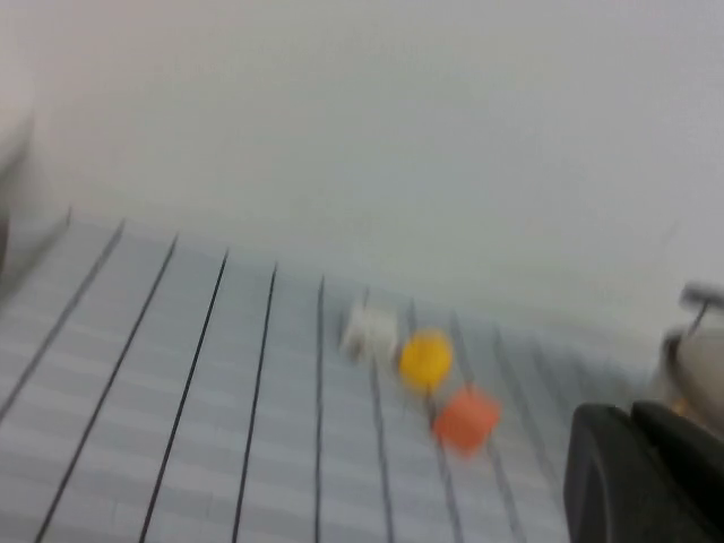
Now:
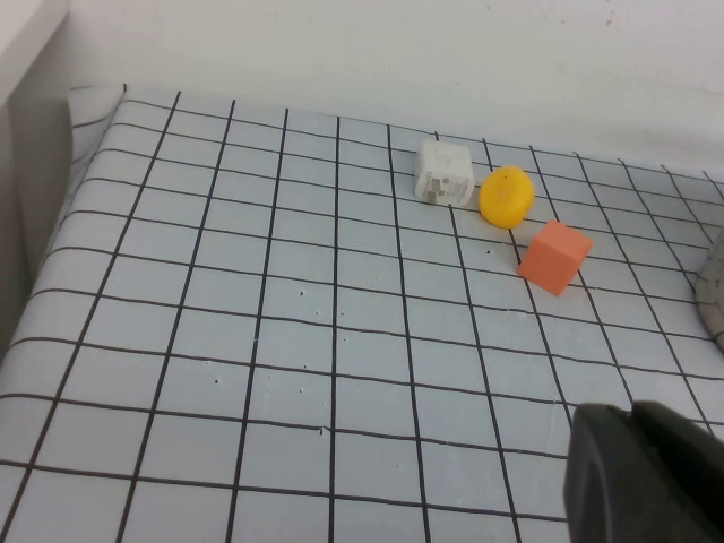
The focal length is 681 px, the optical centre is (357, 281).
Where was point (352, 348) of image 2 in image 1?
[262, 495]
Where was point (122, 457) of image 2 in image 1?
out of view
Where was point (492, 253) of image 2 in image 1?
[409, 410]
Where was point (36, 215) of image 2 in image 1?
out of view
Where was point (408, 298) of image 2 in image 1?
[325, 447]
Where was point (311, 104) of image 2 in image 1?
[251, 249]
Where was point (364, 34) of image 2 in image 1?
[308, 193]
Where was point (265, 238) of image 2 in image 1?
[188, 373]
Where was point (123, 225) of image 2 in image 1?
[45, 347]
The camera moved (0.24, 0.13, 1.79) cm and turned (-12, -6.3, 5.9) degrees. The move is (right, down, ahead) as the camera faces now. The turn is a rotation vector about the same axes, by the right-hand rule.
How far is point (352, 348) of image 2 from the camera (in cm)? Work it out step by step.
Same point in image 1: (262, 495)
Lens distortion: small
With the camera's turn undone = (262, 495) rotated by (12, 6.3, -5.9) degrees = (354, 349)
Parallax in x = 354 - 352 = 2 px, too small to triangulate
Depth ≈ 42.6 cm
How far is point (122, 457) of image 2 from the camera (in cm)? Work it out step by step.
Same point in image 1: out of view, so can't triangulate
Depth ≈ 33.9 cm
